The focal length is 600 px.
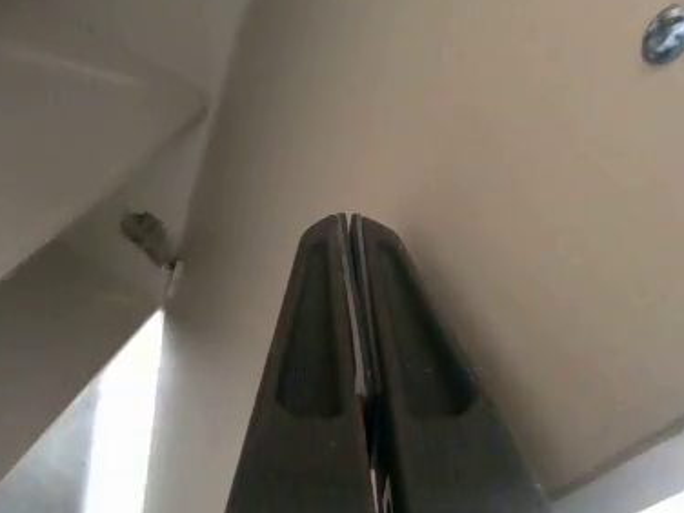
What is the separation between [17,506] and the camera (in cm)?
55.3

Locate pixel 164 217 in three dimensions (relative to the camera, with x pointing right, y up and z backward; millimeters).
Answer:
(-157, 35, -515)

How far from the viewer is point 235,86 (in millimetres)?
381

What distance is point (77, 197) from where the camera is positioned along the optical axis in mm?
325

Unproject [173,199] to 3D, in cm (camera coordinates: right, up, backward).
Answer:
(-14.3, 4.9, -49.5)

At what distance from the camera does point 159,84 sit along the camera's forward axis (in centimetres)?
40.7

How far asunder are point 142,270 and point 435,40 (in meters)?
0.471

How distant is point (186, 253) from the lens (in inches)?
19.26

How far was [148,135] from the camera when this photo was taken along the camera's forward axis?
377 millimetres

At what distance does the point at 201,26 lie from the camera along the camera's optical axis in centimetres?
38.8

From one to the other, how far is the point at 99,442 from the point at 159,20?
0.437 m

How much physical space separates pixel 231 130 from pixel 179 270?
0.197 meters

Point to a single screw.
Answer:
[664, 35]

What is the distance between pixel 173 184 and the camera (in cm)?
48.3
